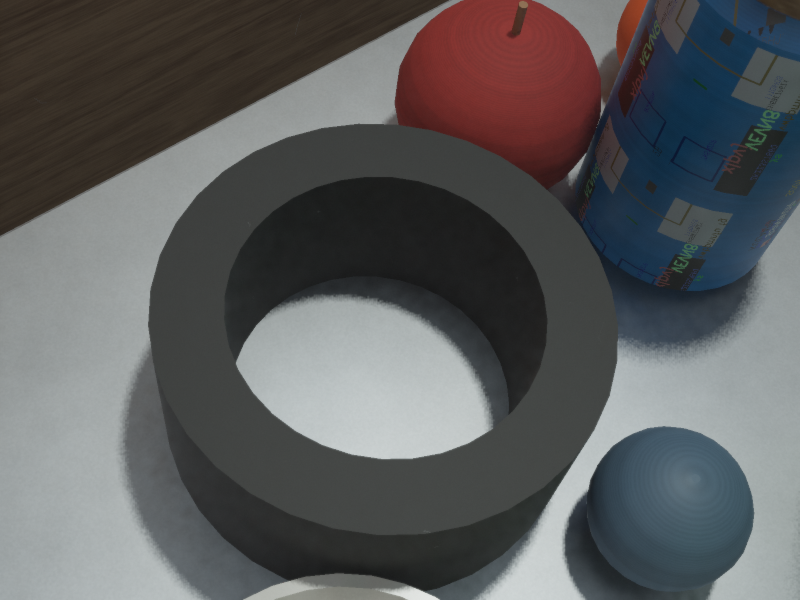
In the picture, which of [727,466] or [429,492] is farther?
[727,466]

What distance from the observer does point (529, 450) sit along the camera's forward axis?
24.2cm

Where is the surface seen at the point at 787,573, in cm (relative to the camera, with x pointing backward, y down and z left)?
(-28.5, 7.1, -10.1)

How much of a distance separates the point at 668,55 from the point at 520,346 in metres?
0.08

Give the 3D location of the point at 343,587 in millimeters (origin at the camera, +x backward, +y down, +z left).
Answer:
(-246, 64, 13)

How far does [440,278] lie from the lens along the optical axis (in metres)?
0.31

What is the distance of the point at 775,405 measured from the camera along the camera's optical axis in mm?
310

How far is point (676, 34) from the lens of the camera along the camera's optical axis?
255mm

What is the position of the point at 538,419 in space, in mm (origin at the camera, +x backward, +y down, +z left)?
(-246, 27, -31)

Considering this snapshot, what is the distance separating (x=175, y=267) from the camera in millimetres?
257

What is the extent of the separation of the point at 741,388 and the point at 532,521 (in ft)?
0.26

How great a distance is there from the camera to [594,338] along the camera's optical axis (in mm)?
259

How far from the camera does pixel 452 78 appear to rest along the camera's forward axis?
29.4 centimetres

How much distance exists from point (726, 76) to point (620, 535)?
0.355 ft

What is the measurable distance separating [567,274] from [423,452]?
63 millimetres

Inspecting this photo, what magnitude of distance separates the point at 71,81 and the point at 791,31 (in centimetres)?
48.0

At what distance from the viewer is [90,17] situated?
0.60 meters

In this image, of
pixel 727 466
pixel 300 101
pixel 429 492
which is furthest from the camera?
pixel 300 101

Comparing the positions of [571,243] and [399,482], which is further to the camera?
[571,243]

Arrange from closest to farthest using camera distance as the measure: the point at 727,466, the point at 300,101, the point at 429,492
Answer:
the point at 429,492, the point at 727,466, the point at 300,101

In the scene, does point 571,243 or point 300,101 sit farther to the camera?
point 300,101

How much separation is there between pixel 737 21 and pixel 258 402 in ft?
0.44

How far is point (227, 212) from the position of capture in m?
0.27
